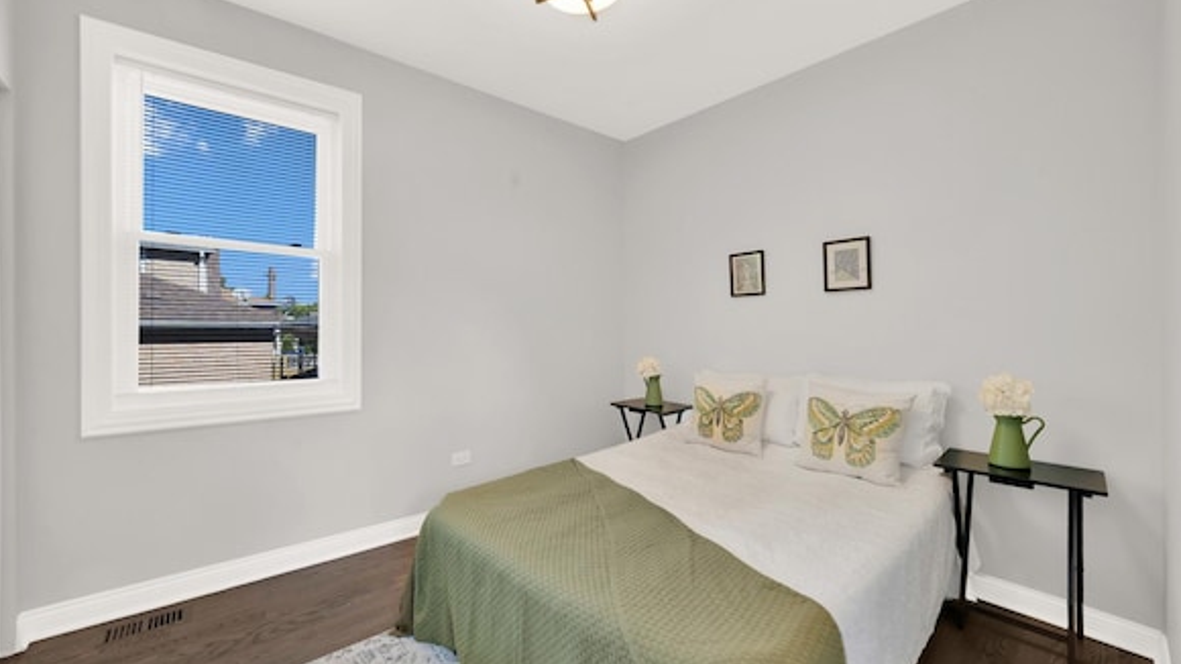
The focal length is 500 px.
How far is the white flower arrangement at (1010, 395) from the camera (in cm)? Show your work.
Opposite edges: (980, 394), (1033, 394)
Real size ≈ 21.3 cm
Apparent size = 1033 - 980 = 53 px
Depth = focal length · real size / apparent size = 500 · 21.3 / 53 = 200.9 cm
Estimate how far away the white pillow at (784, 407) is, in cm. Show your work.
Opposite edges: (788, 376), (781, 446)
Real size ≈ 39.6 cm
Apparent size = √((788 - 781)² + (446 - 376)²) = 70 px
Depth = focal length · real size / apparent size = 500 · 39.6 / 70 = 282.9 cm
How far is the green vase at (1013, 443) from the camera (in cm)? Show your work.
Opposite edges: (994, 426), (1045, 426)
Real size ≈ 20.5 cm
Apparent size = 1045 - 994 = 51 px
Depth = focal length · real size / apparent size = 500 · 20.5 / 51 = 201.0 cm
